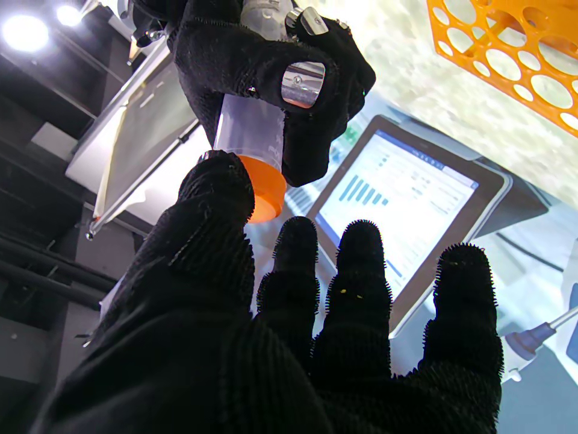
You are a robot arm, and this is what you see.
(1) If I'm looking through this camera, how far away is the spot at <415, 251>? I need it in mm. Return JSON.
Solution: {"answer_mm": 699}
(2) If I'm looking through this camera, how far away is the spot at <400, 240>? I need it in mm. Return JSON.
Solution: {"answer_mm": 728}
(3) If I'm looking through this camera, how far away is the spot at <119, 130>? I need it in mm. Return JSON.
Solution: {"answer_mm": 2127}
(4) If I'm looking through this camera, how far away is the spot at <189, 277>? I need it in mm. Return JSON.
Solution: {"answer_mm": 73}
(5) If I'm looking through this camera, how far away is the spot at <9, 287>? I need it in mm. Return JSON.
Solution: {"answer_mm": 2263}
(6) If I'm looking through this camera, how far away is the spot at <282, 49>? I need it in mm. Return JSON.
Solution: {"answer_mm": 119}
